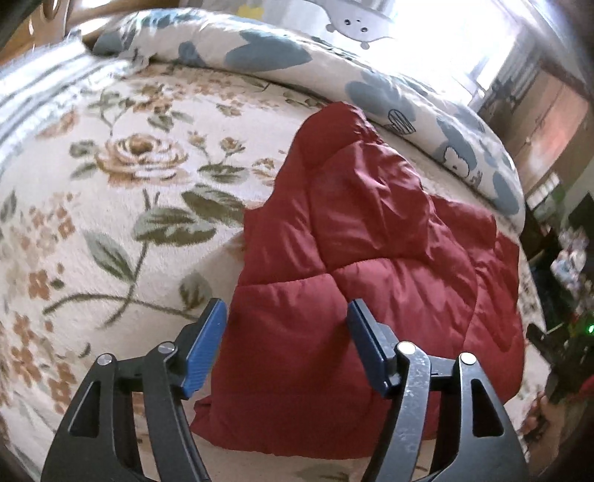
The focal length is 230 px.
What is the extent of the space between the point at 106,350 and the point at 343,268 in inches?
7.78

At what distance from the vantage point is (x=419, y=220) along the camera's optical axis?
0.520ft

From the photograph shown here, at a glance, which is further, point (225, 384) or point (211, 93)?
point (211, 93)

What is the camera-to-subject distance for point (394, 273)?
0.139 meters

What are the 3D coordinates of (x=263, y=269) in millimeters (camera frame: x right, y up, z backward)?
(-13, -16, -132)

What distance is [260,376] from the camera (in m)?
0.099

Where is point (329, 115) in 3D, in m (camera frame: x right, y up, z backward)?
(0.040, 0.117, -0.185)

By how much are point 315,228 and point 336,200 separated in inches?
1.10

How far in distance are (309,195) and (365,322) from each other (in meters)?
0.100

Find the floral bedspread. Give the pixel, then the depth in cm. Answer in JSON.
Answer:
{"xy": [130, 178], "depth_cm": 22.4}

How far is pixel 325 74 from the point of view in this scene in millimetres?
475

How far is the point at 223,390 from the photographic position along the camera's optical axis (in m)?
0.100

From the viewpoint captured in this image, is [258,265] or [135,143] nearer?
[258,265]

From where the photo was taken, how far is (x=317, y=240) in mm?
145

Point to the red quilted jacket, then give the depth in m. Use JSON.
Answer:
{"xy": [371, 267], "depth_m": 0.136}

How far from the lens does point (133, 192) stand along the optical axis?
0.216 meters

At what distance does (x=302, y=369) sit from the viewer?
100 millimetres

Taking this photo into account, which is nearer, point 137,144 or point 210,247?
point 210,247

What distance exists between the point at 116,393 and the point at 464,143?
36.75 inches
